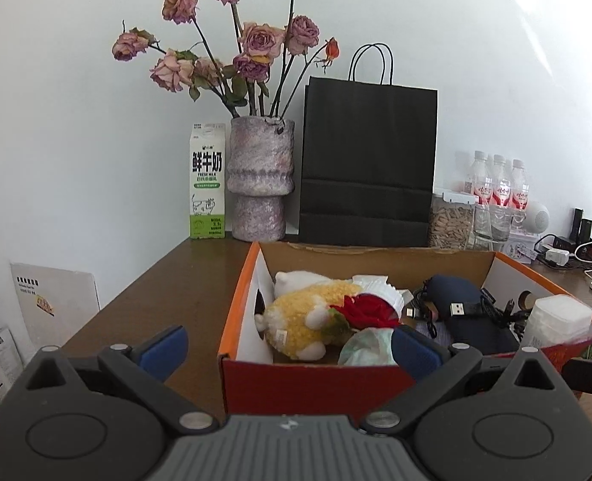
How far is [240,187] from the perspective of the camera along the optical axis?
578 millimetres

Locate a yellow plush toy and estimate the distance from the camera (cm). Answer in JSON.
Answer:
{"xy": [302, 318], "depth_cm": 23.7}

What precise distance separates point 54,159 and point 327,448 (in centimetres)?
96.6

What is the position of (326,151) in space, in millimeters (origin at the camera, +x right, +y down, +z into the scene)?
(57, -162, 568)

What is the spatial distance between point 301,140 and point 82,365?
613 millimetres

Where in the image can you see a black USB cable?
(464, 308)

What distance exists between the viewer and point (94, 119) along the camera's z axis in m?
0.66

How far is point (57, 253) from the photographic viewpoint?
753mm

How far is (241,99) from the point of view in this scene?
54.0 centimetres

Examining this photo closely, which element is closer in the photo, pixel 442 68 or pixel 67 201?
pixel 442 68

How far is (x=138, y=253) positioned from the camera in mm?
742

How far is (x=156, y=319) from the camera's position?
314 mm

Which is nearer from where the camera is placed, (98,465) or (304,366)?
(98,465)

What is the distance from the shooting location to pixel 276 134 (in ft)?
1.82

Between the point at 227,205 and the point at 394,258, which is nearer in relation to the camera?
the point at 394,258

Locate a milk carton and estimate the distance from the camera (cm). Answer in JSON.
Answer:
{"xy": [206, 181], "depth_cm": 59.8}

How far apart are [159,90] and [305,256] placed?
1.850ft

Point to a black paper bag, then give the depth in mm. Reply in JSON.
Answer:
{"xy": [368, 164], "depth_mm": 569}

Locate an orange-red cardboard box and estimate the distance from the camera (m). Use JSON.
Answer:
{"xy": [315, 384], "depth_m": 0.152}

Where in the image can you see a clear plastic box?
(558, 320)

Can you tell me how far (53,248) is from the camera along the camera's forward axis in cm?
75.0

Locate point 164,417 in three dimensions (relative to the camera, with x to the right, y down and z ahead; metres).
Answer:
(-0.028, 0.038, 0.057)

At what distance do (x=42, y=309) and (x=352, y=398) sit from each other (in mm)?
1106
